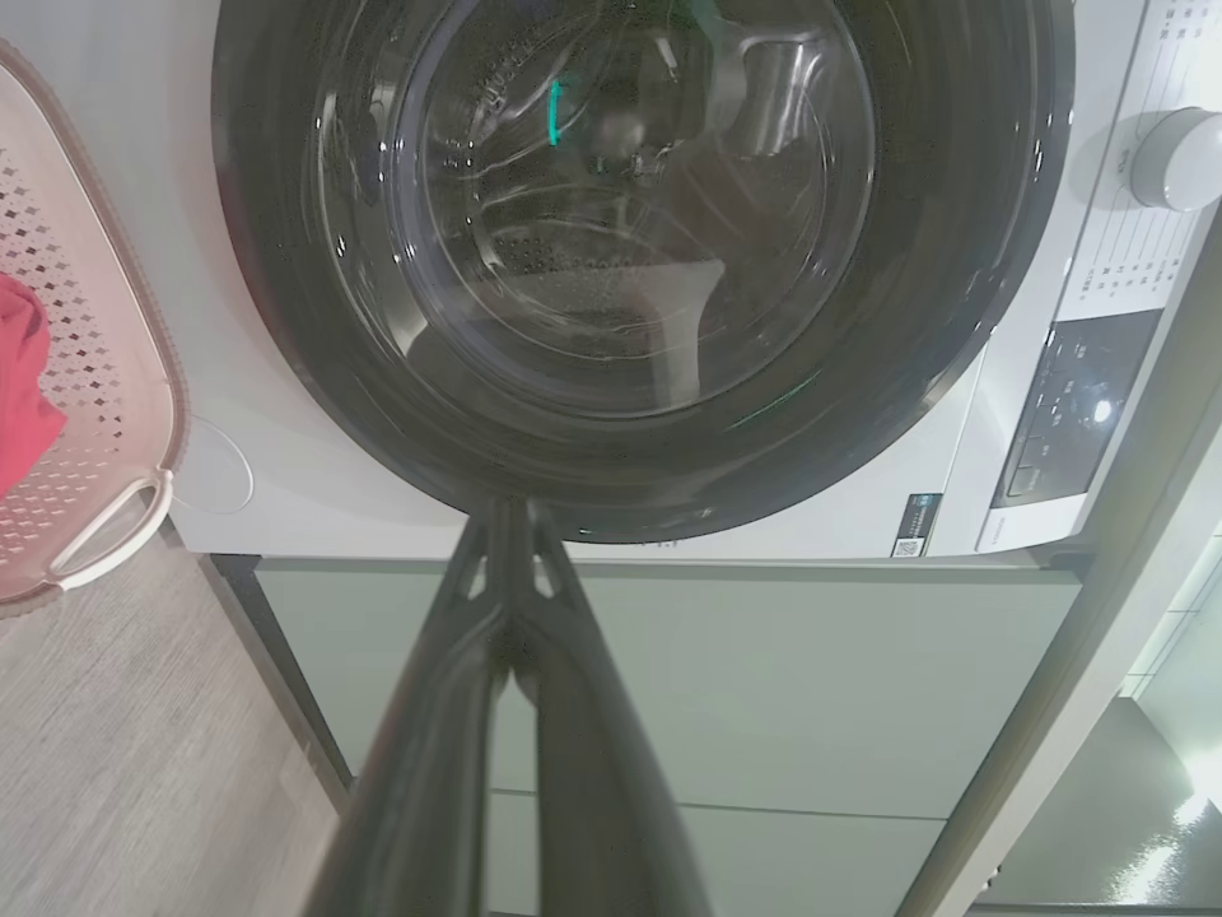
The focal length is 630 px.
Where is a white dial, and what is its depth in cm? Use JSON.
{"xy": [1188, 154], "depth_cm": 33.3}
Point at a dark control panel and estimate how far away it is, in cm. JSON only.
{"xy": [1077, 408], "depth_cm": 44.7}
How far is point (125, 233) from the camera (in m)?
0.419
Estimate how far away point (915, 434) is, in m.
0.464
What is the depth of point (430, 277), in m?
0.467
